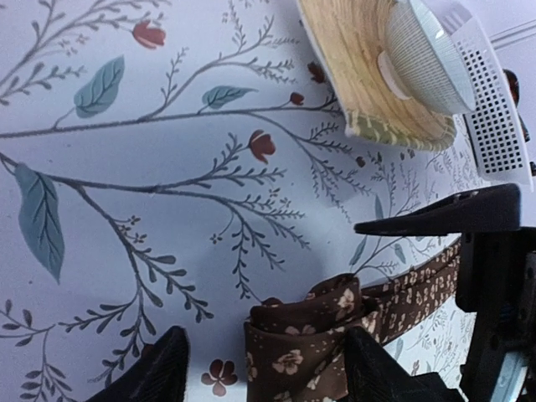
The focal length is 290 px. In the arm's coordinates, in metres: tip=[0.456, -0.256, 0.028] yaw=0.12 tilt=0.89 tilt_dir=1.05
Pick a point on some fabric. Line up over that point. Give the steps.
Fabric: at (295, 339)
Where the gripper would land: (266, 341)
Gap right in the image ~ 0.000 m
Gap up in the image ~ 0.004 m
Image right, in the arm's axes = (cos(yaw), sin(yaw)) = (cos(0.12), sin(0.12)) = (0.993, 0.120)
Image up, in the arm's axes = (-sin(yaw), cos(yaw)) = (-0.120, 0.993)
Move = gap right * image right + gap up * image up = 0.000 * (0.993, 0.120) + 0.004 * (-0.120, 0.993) = (0.000, 0.004) m
New position = tip + move = (0.456, -0.256) + (0.000, 0.004) = (0.456, -0.252) m
Distance to move = sqrt(0.000**2 + 0.004**2) = 0.004 m
Already lined up (within 0.02 m)? 0.004 < 0.02, so yes
